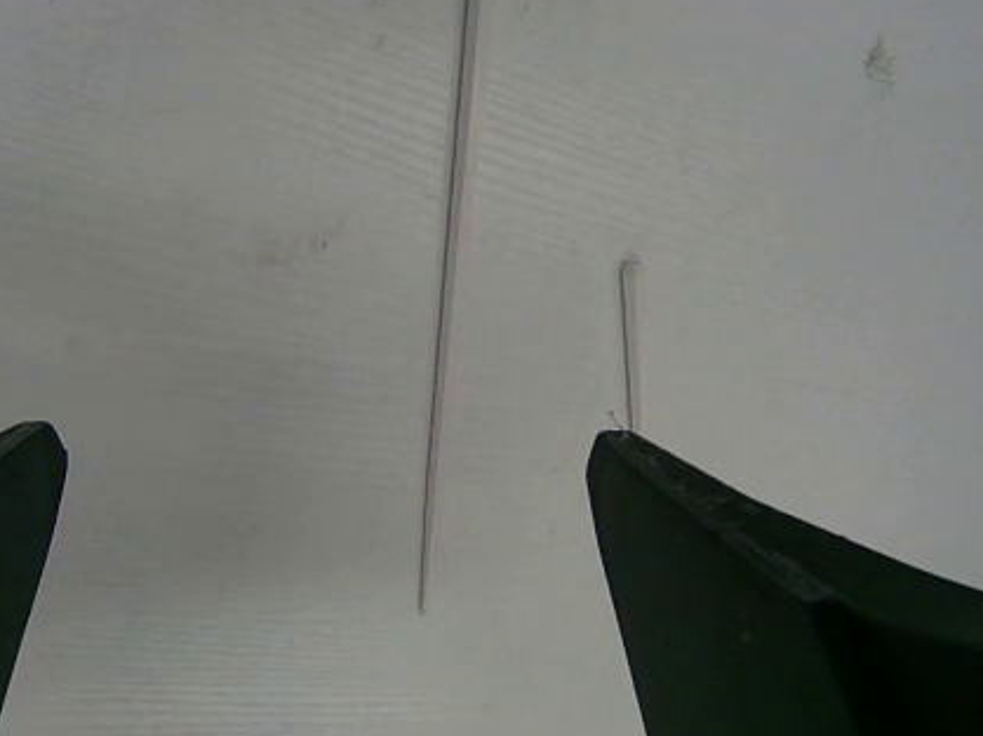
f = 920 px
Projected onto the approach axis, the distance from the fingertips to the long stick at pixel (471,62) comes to 15.3 centimetres.
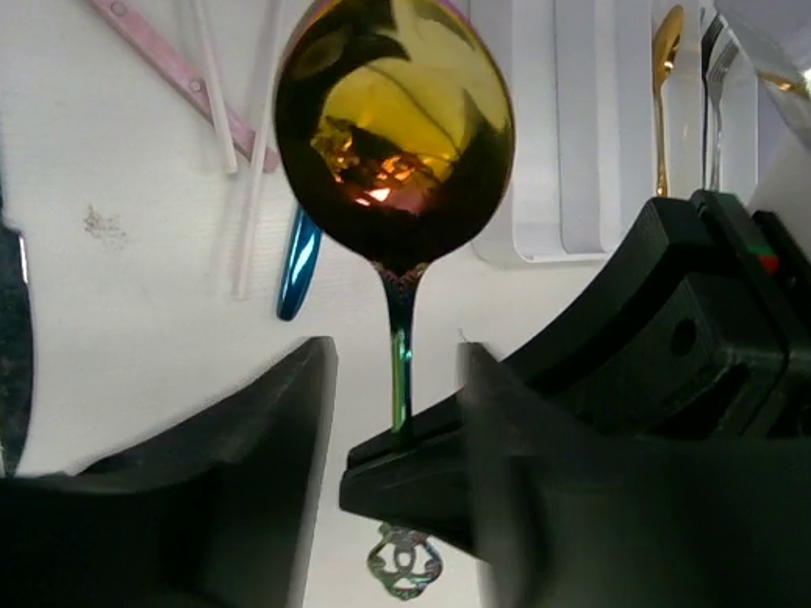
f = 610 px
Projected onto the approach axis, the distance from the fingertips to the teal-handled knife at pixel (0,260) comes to 9.1 centimetres.
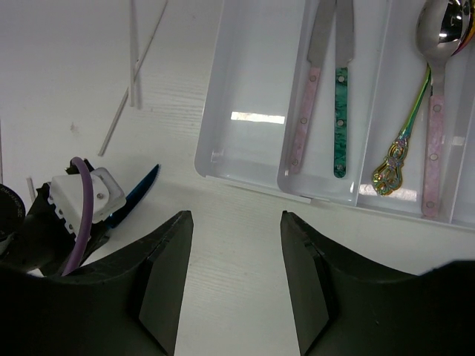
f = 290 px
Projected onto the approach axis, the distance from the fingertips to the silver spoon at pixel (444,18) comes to 19.4 centimetres.
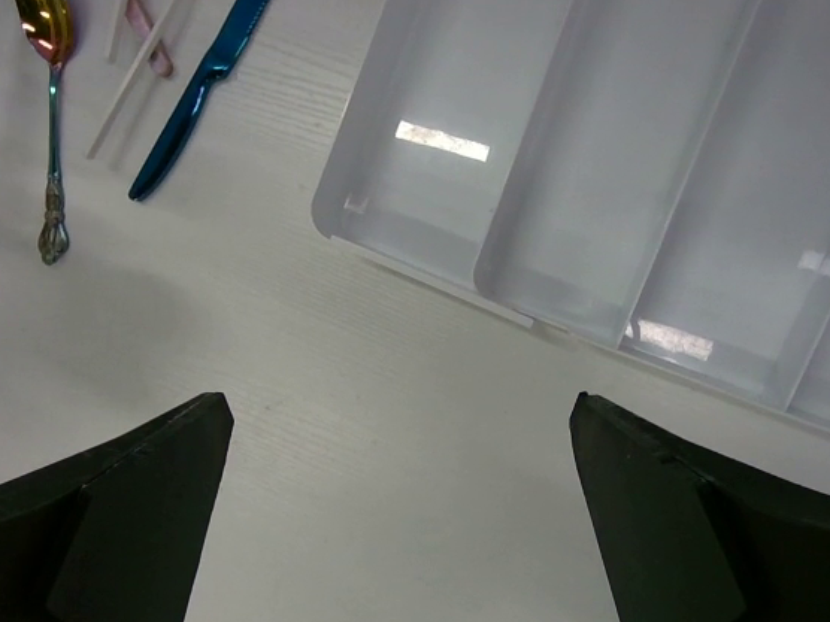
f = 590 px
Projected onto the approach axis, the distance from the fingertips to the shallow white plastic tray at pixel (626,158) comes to 18.9 centimetres.
